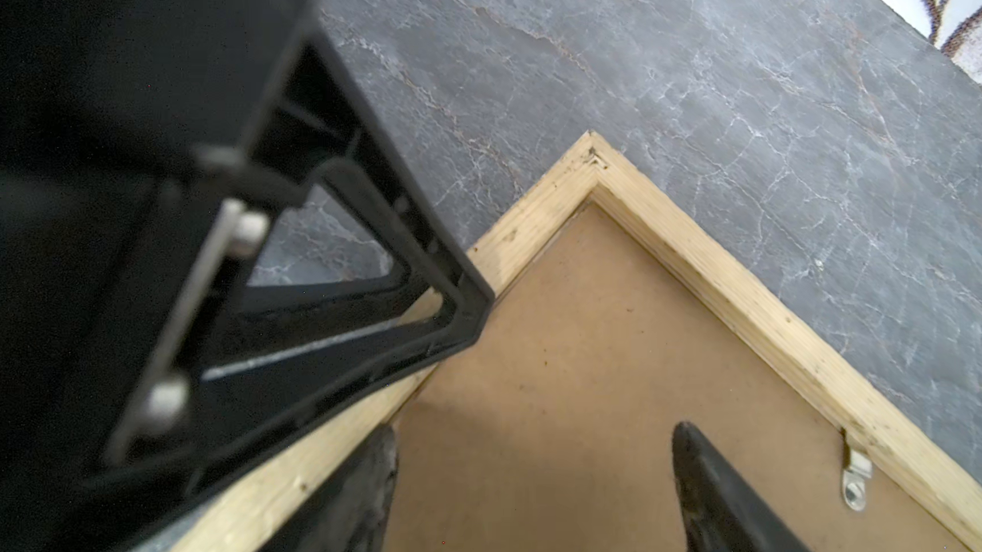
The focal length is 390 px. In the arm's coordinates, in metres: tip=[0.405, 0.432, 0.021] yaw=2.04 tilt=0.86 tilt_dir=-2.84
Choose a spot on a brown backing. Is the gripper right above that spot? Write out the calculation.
Brown backing: pixel (536, 493)
Going straight down, the gripper lands at: (516, 442)
Gap right in the image ≈ 0.006 m
Gap up in the image ≈ -0.012 m
Image right, in the arm's axes = (cos(yaw), sin(yaw)) = (cos(2.04), sin(2.04)) = (-0.452, 0.892)
Image up, in the arm's axes = (-sin(yaw), cos(yaw)) = (-0.892, -0.452)
Move = gap right × image right + gap up × image up = 0.006 × (-0.452, 0.892) + (-0.012) × (-0.892, -0.452) = (0.008, 0.011) m
New position = tip + move = (0.405, 0.432) + (0.008, 0.011) = (0.413, 0.443) m
Distance to move = √(0.008² + 0.011²) = 0.014 m
Lined up (within 0.02 m)? 0.014 < 0.02, so yes
